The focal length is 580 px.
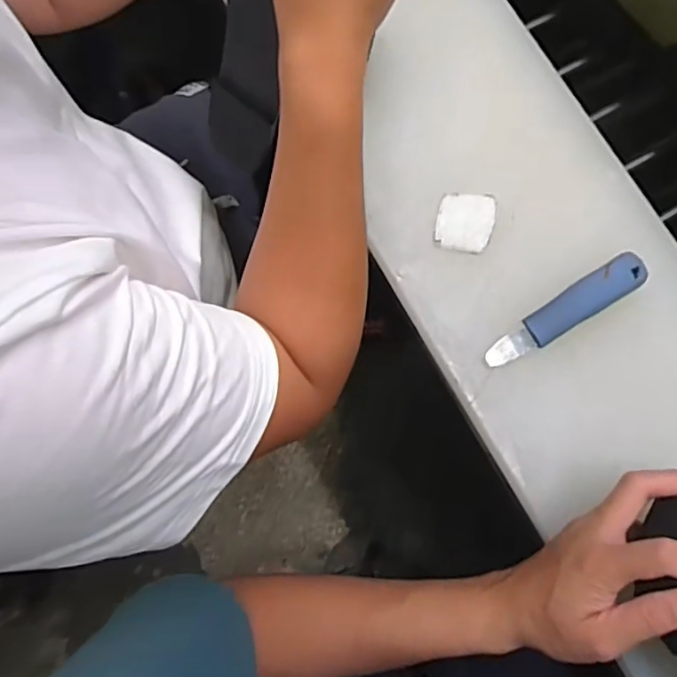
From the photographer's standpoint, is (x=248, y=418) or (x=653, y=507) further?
(x=653, y=507)

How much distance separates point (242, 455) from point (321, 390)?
0.07 metres

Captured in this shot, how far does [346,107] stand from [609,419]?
332 mm

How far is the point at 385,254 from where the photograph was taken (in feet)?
1.65

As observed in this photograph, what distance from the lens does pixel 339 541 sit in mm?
1171

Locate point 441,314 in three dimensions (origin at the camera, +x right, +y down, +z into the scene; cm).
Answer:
(8.9, -2.2, 49.6)

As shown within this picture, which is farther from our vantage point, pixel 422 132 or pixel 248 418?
pixel 422 132

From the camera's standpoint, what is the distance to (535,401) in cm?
48.1

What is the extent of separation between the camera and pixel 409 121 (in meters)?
0.53

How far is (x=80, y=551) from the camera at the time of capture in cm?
29.1

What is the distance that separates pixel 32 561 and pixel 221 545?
3.179ft

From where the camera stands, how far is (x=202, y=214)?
1.648ft

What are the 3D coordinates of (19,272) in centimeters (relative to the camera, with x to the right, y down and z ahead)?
(-11.4, -2.4, 21.2)

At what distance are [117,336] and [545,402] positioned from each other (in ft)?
1.18

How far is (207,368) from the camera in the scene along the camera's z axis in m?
0.30

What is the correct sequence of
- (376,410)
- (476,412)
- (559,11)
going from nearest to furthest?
(476,412) → (559,11) → (376,410)

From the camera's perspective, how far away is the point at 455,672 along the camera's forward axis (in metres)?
0.53

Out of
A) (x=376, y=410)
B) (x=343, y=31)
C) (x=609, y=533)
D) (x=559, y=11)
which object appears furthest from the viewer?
(x=376, y=410)

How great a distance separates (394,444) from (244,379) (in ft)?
2.75

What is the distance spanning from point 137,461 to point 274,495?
97.6 cm

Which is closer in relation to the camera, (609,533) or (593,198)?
(609,533)

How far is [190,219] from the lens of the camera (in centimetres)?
48.4

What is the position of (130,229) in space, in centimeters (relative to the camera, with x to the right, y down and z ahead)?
(-10.3, -5.4, 28.8)
